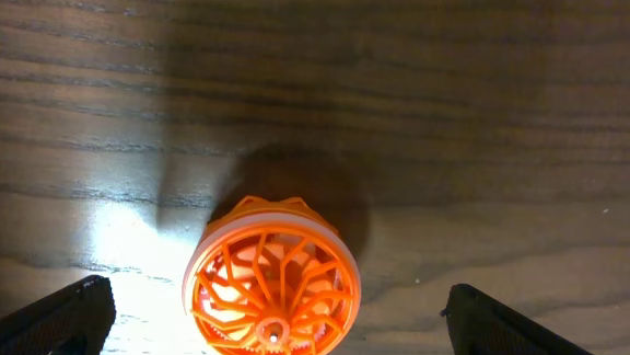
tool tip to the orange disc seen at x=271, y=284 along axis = 0.006 m
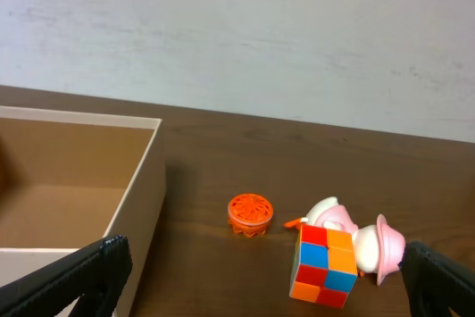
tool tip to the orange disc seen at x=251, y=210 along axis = 0.203 m
